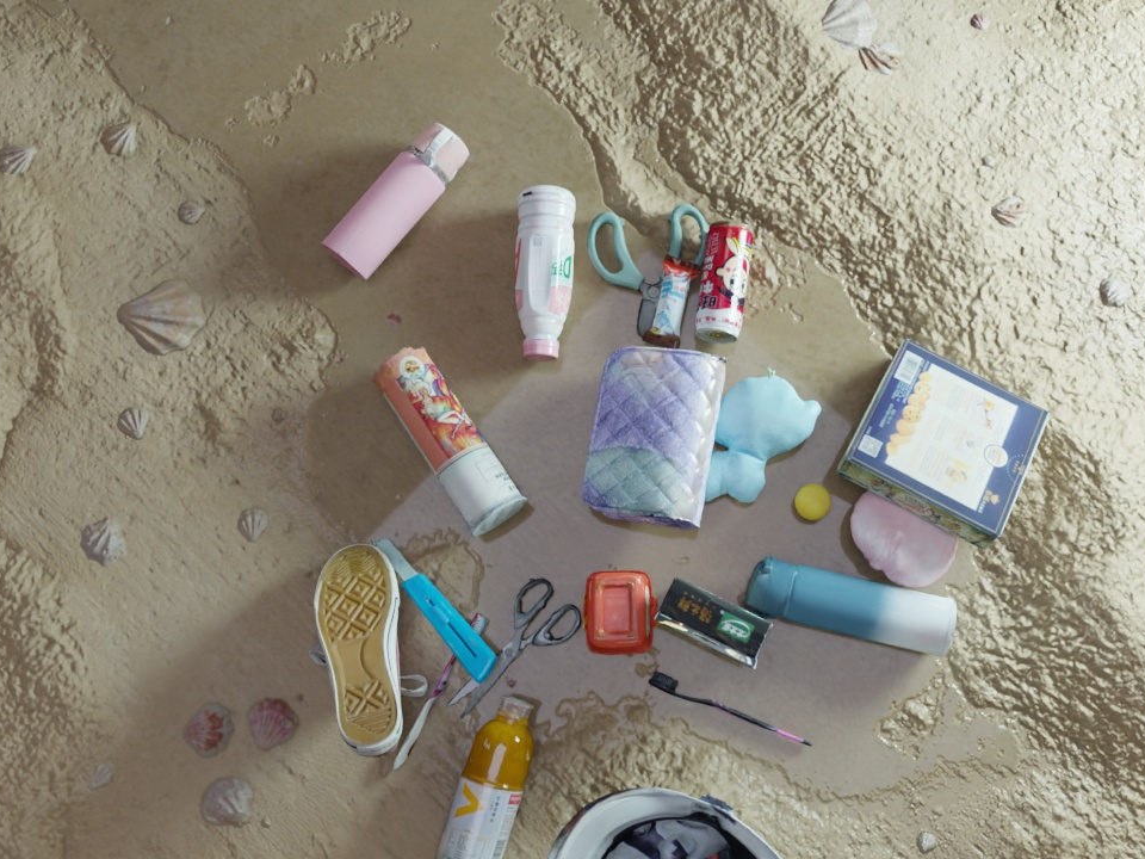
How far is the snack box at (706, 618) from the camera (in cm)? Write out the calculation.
Edge pixels: (661, 599), (762, 646)
Physical size across the line of sight ~ 11.7 cm
Size in pixels = sqrt((762 - 661)**2 + (646 - 599)**2) = 111 px
Focal length ~ 1090 px
Depth = focal length * physical size / size in pixels = 1090 * 11.7 / 111 = 114.9 cm
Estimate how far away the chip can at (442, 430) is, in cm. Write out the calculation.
Edge pixels: (394, 354), (503, 523)
Physical size across the line of sight ~ 22.4 cm
Size in pixels = sqrt((503 - 394)**2 + (523 - 354)**2) = 201 px
Depth = focal length * physical size / size in pixels = 1090 * 22.4 / 201 = 121.5 cm
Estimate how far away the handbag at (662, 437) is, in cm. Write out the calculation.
Edge pixels: (667, 348), (638, 522)
Physical size across the line of sight ~ 19.6 cm
Size in pixels = sqrt((667 - 638)**2 + (522 - 348)**2) = 176 px
Depth = focal length * physical size / size in pixels = 1090 * 19.6 / 176 = 121.4 cm
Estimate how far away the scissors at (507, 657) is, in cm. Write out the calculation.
Edge pixels: (448, 703), (576, 606)
Physical size across the line of sight ~ 17.7 cm
Size in pixels = sqrt((576 - 448)**2 + (703 - 606)**2) = 161 px
Depth = focal length * physical size / size in pixels = 1090 * 17.7 / 161 = 119.8 cm
